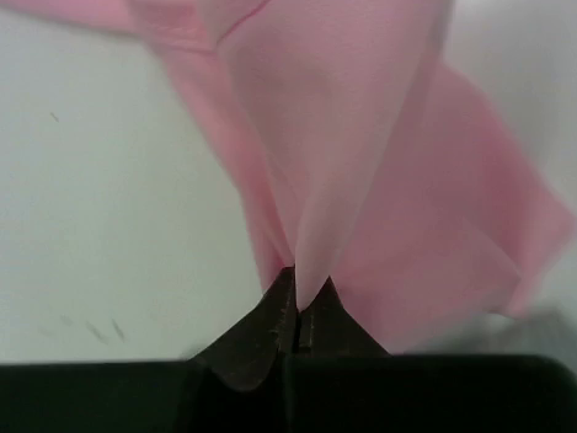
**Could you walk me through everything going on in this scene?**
A piece of pink cloth hangs down to the tips of a dark gripper at the bottom of the view, which seems to be pinching it. More of the pink fabric spreads out to the right, over a pale, whitish surface. A blurry grey area shows in the lower right corner.

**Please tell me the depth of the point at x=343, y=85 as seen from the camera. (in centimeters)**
19.2 cm

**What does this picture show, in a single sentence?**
It shows a close-up of pink fabric at the tips of a dark gripper, with a pale surface behind it.

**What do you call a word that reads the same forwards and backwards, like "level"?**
A word like that is called a palindrome.

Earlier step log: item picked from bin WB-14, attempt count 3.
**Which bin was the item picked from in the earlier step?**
The item was picked from bin WB-14.

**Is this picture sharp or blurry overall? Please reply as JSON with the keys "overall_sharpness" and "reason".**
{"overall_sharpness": "blurry", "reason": "much of the scene is soft and out of focus"}

